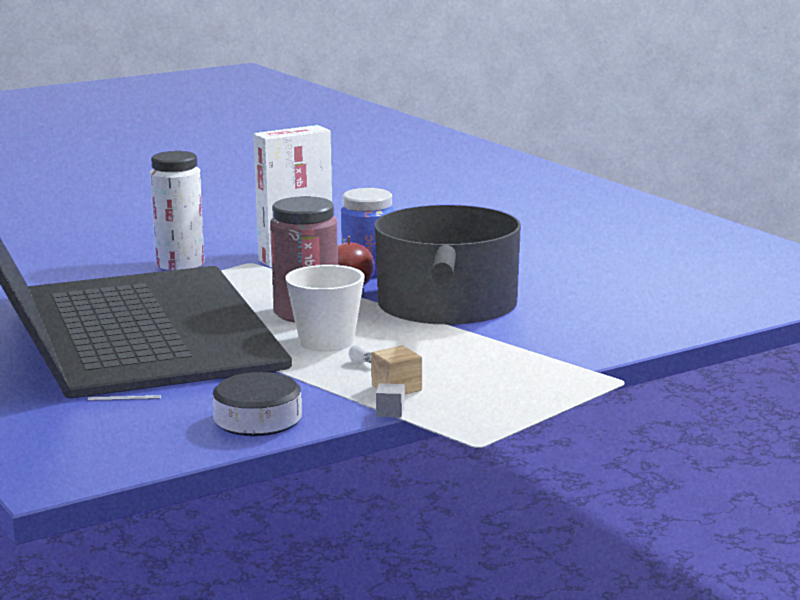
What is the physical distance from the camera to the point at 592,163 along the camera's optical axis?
4083 mm

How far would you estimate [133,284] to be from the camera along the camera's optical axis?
1874mm

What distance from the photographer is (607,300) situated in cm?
184.8

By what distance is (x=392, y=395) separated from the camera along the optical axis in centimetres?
150.9

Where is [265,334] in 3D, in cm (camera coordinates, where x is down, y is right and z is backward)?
(3.8, -14.7, -170.7)

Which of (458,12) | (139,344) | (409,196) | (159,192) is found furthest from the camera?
(458,12)

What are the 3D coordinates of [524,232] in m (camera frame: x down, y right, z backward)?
(-0.092, 0.169, -2.121)

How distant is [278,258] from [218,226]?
1.389 ft

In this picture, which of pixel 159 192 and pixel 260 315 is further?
pixel 159 192

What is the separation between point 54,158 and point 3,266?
1017 millimetres

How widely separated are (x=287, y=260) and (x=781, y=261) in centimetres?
65.5

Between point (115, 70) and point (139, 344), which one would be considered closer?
point (139, 344)

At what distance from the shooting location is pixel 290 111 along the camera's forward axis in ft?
9.462

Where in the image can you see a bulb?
(359, 354)

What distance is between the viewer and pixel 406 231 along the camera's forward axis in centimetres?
188.6

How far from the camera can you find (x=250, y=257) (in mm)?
2023

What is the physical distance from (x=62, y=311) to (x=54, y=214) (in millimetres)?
477

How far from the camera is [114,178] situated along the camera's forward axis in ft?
7.944
